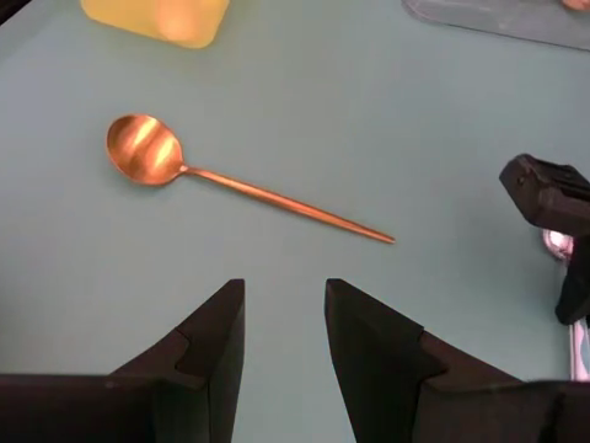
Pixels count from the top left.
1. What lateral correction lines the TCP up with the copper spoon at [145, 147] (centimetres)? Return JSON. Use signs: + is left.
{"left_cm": 7.6}
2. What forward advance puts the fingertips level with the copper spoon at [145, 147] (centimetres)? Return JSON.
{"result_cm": 16.1}
